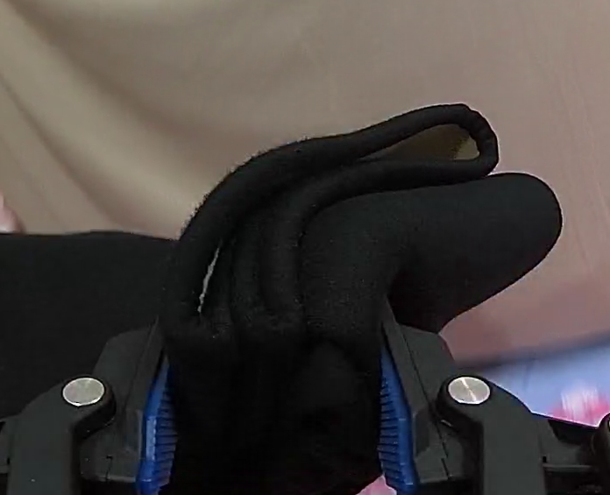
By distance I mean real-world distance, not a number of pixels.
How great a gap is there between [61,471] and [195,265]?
48 mm

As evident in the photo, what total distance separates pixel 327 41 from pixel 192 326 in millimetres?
354

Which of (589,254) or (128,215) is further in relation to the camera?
(128,215)

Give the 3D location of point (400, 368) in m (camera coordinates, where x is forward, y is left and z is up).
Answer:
(0.092, -0.017, -0.021)

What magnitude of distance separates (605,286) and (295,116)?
1.031ft

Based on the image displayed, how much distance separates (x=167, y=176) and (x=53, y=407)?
0.486 metres

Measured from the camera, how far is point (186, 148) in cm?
51.1

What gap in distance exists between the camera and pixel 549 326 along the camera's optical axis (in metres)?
0.484

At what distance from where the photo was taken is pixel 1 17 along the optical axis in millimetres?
537

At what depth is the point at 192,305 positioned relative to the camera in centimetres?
9.7

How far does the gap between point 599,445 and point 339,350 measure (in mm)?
49

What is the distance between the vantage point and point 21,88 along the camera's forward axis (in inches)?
22.46

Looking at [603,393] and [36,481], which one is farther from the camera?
[603,393]

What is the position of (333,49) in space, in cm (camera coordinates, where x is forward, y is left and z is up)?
(40.3, -2.3, 15.4)

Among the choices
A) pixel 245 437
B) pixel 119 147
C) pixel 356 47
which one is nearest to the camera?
pixel 245 437

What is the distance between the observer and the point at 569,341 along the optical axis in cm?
50.5

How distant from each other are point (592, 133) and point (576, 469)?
1.208 feet

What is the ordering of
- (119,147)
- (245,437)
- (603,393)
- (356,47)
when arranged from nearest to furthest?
(245,437) < (356,47) < (603,393) < (119,147)

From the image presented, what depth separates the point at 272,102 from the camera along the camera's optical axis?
44.3 cm

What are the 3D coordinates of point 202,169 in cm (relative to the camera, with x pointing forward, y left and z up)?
(51.7, 10.0, 7.5)

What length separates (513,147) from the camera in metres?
0.396

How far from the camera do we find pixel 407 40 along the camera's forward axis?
382 millimetres

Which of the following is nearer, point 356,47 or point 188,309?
point 188,309
